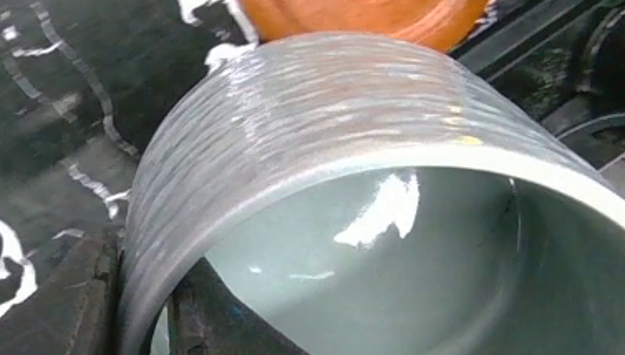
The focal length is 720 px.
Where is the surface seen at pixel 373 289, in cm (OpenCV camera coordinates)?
(1.5, 2.9, 19.5)

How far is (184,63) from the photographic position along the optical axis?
0.878 feet

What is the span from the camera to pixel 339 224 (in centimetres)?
19.0

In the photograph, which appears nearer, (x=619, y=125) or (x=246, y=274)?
(x=246, y=274)

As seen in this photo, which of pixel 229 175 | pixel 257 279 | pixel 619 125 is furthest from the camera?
pixel 619 125

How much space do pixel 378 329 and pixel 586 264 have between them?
0.184 feet

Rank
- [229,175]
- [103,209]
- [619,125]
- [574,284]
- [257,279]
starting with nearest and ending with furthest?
[229,175] → [574,284] → [257,279] → [103,209] → [619,125]

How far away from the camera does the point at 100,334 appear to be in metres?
0.10

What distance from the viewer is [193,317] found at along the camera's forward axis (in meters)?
0.10

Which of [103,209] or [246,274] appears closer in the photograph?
[246,274]

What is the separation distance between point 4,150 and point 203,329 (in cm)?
19.1

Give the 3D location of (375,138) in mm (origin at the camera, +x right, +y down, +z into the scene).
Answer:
(9, -6, 113)

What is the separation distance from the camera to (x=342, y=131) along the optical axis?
0.380 feet

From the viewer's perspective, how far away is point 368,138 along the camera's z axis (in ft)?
0.37

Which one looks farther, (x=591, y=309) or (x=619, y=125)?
(x=619, y=125)

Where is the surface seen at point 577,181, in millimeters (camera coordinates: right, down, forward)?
(37, 1, 114)

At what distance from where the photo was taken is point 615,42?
1.020 feet

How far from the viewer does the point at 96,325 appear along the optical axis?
0.309 ft

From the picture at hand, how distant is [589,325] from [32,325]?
11.1cm

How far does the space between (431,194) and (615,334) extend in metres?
0.06

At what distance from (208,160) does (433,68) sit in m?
0.05

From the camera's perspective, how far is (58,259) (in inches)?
10.87

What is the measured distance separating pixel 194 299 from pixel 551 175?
0.06 metres
